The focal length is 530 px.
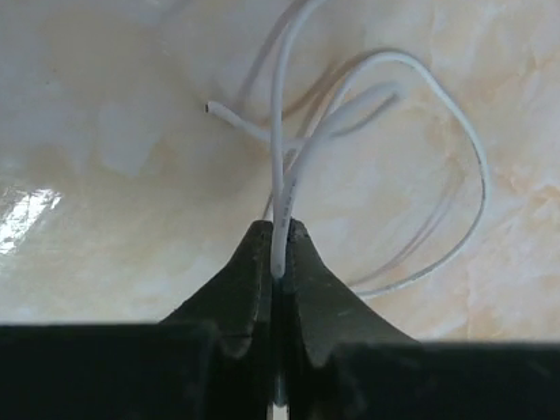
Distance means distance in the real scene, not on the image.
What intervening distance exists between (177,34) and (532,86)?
0.458 ft

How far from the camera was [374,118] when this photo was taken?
0.17 m

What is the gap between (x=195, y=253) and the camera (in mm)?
165

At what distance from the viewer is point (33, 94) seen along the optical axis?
0.11 meters

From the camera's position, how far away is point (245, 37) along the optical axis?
13.0cm

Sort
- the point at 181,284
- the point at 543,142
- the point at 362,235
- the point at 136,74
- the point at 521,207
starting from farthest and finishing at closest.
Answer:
the point at 521,207
the point at 543,142
the point at 362,235
the point at 181,284
the point at 136,74

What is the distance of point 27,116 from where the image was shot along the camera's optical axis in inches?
4.59

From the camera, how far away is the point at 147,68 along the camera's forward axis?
123 millimetres

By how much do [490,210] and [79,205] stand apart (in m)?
0.17

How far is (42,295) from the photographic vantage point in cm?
14.8

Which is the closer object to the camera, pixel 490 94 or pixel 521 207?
pixel 490 94

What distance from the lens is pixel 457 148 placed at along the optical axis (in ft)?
0.64

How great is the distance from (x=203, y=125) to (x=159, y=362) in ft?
0.36

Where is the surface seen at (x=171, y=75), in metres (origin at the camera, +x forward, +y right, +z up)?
(0.127, -0.026, 0.033)

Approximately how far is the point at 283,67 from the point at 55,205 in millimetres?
69

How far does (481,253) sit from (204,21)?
181 mm

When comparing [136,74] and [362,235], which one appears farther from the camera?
[362,235]

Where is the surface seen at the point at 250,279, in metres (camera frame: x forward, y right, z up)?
(0.100, -0.005, -0.013)

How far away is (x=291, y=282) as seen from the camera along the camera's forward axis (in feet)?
0.32

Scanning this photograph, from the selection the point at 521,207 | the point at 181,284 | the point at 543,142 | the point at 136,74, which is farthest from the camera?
the point at 521,207

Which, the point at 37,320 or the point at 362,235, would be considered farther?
the point at 362,235

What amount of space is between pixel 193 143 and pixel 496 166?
0.434 ft

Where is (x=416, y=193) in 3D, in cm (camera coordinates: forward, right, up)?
(20.0, 5.1, 0.6)
